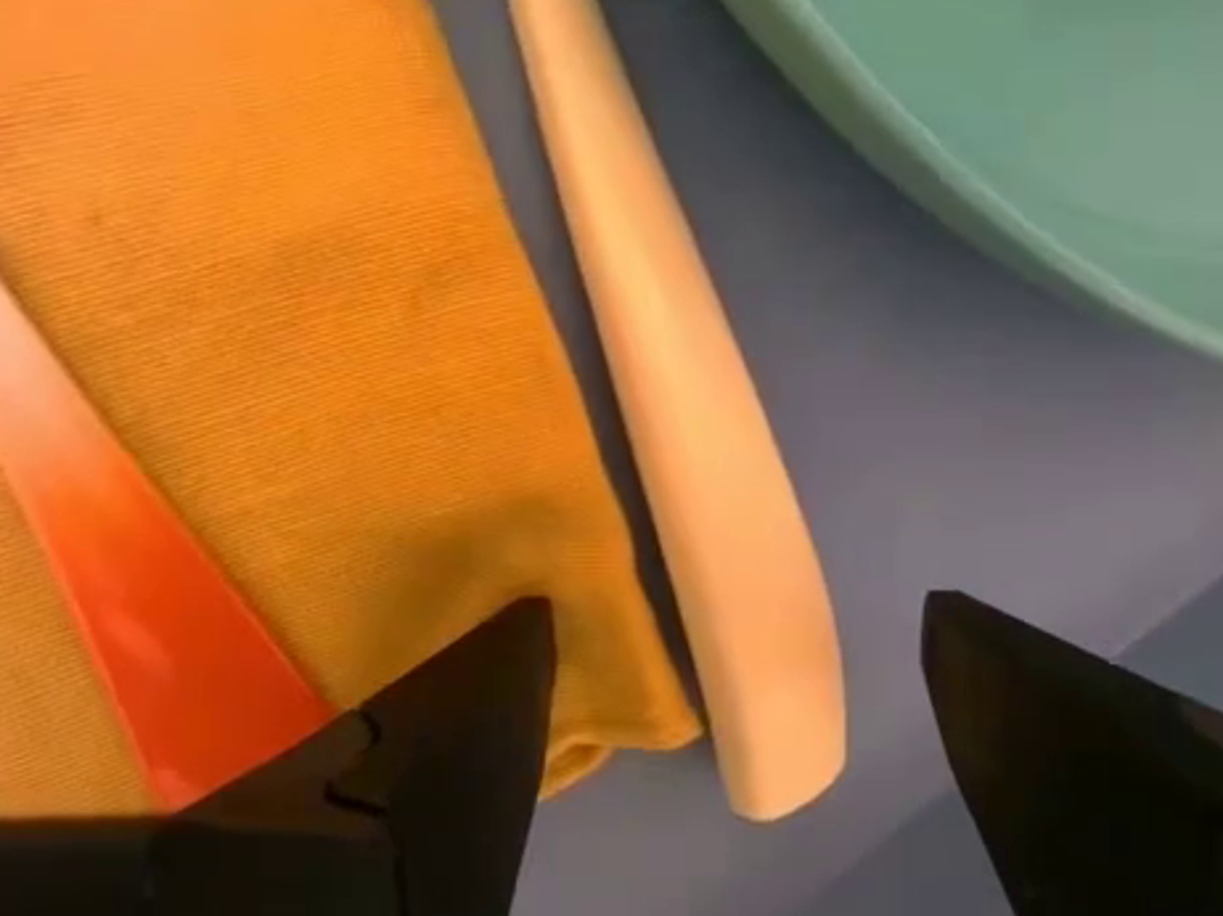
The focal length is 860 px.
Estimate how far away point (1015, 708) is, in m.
0.083
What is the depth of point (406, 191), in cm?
10.0
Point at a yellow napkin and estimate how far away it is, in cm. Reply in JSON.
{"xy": [199, 146], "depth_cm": 9.5}
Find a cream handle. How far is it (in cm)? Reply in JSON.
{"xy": [716, 485], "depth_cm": 11.0}
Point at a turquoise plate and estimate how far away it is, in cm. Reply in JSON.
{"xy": [1205, 146], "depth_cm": 13.6}
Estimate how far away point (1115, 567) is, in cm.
14.2
